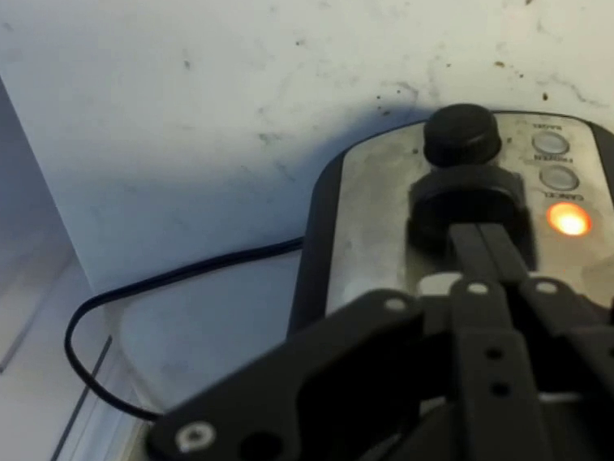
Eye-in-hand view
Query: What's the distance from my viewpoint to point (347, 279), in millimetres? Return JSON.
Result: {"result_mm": 218}
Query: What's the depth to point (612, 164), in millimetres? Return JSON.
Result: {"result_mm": 200}
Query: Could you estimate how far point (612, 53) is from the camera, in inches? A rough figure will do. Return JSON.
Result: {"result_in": 9}
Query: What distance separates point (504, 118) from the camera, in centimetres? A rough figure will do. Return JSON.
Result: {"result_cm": 23}
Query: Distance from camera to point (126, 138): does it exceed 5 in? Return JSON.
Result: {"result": true}
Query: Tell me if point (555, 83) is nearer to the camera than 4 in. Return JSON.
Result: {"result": false}
